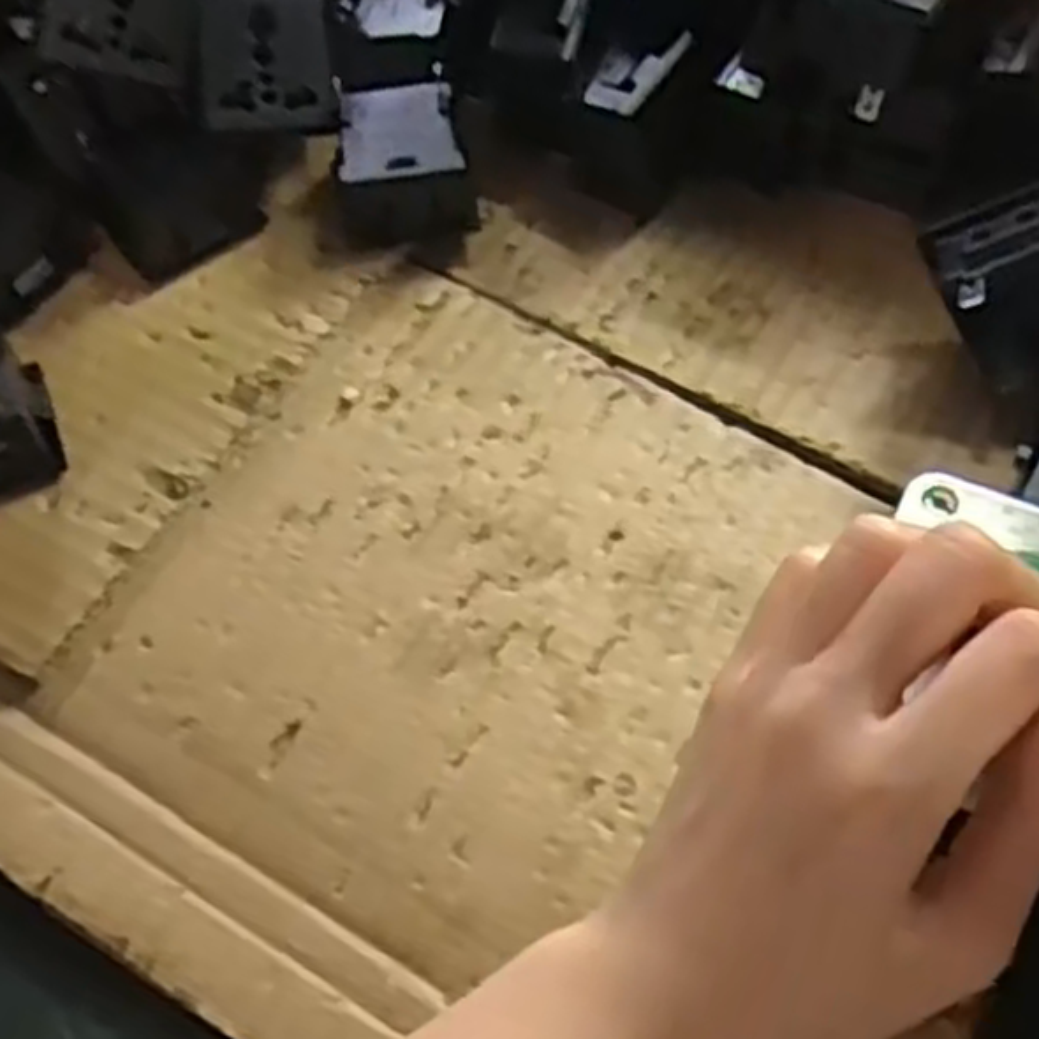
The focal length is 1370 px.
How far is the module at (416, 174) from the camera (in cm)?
40.9
